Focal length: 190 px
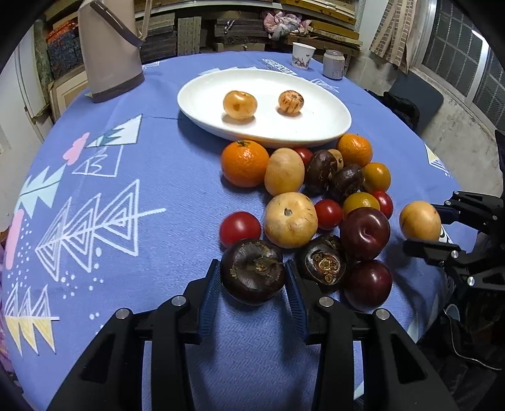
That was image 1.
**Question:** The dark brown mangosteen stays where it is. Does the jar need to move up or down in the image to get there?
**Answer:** down

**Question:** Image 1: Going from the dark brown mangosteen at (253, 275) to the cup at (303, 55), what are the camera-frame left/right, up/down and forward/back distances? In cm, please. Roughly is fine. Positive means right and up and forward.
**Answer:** 15, 51, 32

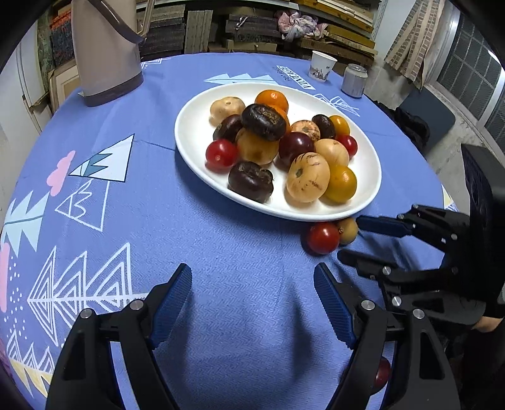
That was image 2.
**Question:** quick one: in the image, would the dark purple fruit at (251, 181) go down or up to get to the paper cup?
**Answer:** up

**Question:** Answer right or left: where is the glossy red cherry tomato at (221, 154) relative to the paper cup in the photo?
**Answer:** left

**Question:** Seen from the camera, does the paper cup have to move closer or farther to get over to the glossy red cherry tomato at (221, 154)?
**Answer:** closer

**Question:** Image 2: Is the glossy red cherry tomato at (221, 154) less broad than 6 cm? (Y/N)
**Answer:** Y

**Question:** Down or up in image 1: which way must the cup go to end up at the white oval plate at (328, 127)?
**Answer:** down

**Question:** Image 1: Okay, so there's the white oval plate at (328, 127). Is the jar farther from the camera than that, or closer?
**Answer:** farther

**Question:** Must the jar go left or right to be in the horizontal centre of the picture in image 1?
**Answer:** left

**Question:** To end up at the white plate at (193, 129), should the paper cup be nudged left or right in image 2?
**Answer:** left

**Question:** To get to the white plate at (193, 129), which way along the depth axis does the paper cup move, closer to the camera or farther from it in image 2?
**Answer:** closer

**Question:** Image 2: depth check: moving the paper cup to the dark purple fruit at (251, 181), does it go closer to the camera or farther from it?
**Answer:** closer

